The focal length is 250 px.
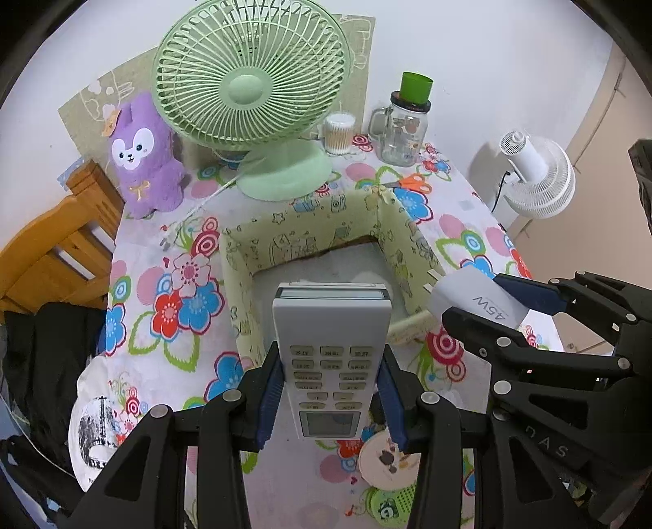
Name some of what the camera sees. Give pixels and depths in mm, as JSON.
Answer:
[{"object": "white remote", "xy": [329, 350], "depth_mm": 101}]

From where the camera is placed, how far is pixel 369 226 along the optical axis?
0.311m

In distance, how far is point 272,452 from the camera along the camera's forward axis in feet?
0.751

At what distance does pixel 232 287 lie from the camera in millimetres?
213

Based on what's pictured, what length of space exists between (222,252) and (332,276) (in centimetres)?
14.3

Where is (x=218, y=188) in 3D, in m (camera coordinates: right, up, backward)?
(-0.202, 0.176, -0.402)

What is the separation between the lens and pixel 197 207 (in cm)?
37.8

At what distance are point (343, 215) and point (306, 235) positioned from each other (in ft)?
0.158

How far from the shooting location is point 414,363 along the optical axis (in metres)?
0.278

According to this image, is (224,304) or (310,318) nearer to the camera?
(310,318)

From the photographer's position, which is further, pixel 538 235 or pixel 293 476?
pixel 538 235

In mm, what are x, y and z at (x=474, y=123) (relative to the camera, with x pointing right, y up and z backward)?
(429, 473, -527)

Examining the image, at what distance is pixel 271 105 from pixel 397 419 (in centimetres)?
27.8

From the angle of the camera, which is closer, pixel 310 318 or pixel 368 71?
pixel 310 318

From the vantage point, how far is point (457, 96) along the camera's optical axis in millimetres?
440

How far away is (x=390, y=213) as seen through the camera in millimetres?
272

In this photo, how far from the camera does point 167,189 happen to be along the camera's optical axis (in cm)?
34.2

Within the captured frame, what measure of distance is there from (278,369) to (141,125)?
16.91 inches
